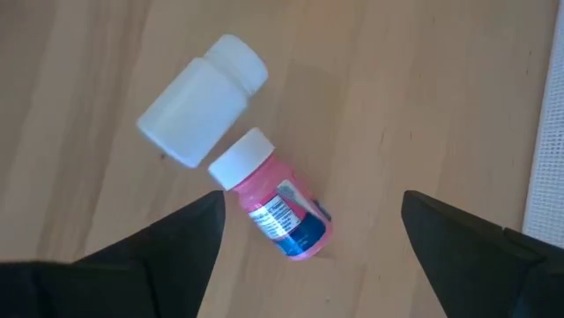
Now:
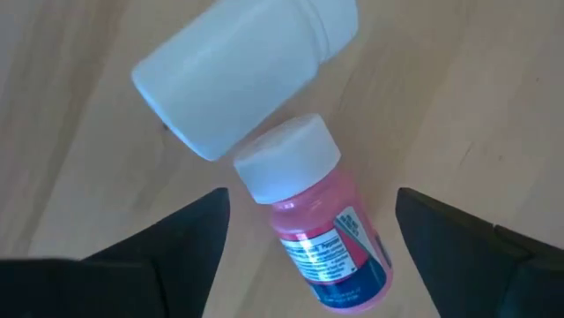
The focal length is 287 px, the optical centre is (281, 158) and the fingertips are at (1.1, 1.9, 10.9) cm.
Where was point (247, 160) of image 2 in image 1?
[215, 162]
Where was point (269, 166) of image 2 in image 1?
[228, 161]
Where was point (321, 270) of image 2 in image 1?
[277, 227]
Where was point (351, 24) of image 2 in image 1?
[261, 70]
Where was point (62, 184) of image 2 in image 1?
[100, 203]
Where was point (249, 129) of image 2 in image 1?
[214, 144]
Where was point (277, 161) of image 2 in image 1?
[231, 157]
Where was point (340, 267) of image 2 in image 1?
[288, 221]
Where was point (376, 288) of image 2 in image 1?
[320, 233]
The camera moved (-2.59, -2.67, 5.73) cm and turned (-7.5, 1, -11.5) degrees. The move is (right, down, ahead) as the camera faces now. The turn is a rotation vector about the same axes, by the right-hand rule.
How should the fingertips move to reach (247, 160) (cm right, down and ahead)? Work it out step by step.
In image 1: (215, 162)
Lens distortion: small
Without the rotation = (215, 162) rotated by (7.5, -1, 11.5) degrees = (213, 110)
Disparity in y = 110 - 160 = -50 px
Pixels from centre = 110 - 158 = -48 px
Depth = (focal length · move down - pixels from centre · move ahead) / disparity = (287 · (-2.67) - (-48) · 5.73) / (-50) = (-766.29 - (-275.04)) / (-50) = -491.25 / (-50) = 9.8 cm
Right of the camera = (x - centre x) · depth / focal length = (247 - 281) · 9.8 / 287 = -1.2 cm
Down from the camera = (y - centre y) · depth / focal length = (160 - 158) · 9.8 / 287 = 0.1 cm
From the fingertips = (right, down, depth) - fingertips = (-1.2, 0.1, 9.8) - (1.1, 1.9, 10.9) = (-2.3, -1.8, -1.1) cm
Between the fingers? no
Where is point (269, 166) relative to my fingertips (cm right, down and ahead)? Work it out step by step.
In image 1: (228, 161)
Lens distortion: small
Without the rotation = (228, 161) rotated by (7.5, -1, 11.5) degrees = (227, 112)
Disparity in y = 112 - 166 = -54 px
Pixels from centre = 112 - 158 = -46 px
Depth = (focal length · move down - pixels from centre · move ahead) / disparity = (287 · (-2.67) - (-46) · 5.73) / (-54) = (-766.29 - (-263.58)) / (-54) = -502.71 / (-54) = 9.3 cm
Right of the camera = (x - centre x) · depth / focal length = (269 - 281) · 9.3 / 287 = -0.4 cm
Down from the camera = (y - centre y) · depth / focal length = (166 - 158) · 9.3 / 287 = 0.3 cm
From the fingertips = (right, down, depth) - fingertips = (-0.4, 0.3, 9.3) - (1.1, 1.9, 10.9) = (-1.5, -1.6, -1.6) cm
Between the fingers? no
